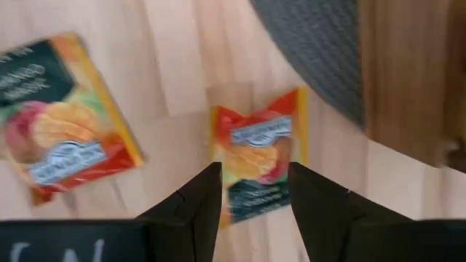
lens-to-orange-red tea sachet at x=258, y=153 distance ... 5 inches
